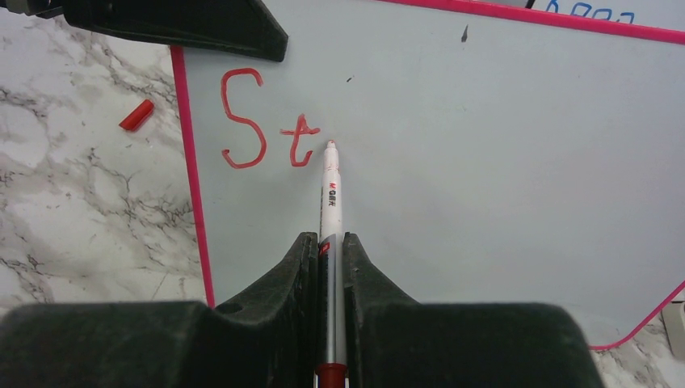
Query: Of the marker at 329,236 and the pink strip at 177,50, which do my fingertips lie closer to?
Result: the marker
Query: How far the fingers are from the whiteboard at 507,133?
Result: approx. 13.2 cm
